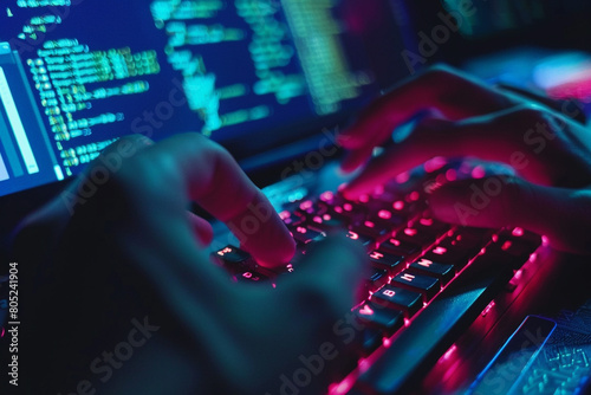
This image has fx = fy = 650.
Measured from the camera, the closer of pixel (x=513, y=221) and the keyboard key at (x=398, y=299) is the keyboard key at (x=398, y=299).
The 3D distance between pixel (x=5, y=11) and the keyboard key at (x=398, y=299) comes to 0.166 meters.
The distance between the lens and pixel (x=585, y=318) is 0.210 meters.
Looking through the camera, pixel (x=5, y=11) is about 0.227 meters away.
The camera is separated from pixel (x=590, y=251) by 0.231 meters.
Measured in 3D, the distance from pixel (x=585, y=318) to pixel (x=513, y=221) is 0.042 meters.
